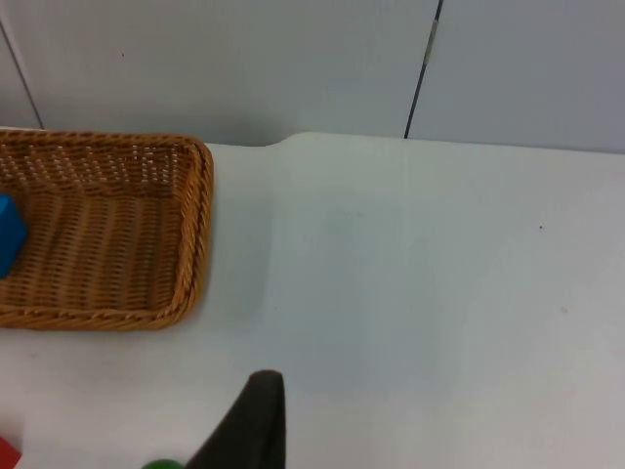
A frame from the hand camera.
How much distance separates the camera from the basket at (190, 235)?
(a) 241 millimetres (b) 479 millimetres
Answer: b
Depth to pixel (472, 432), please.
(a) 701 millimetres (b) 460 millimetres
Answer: b
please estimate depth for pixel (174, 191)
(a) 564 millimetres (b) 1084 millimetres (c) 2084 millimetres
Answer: a
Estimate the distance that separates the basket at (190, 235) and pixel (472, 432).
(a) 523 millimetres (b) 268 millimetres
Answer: b
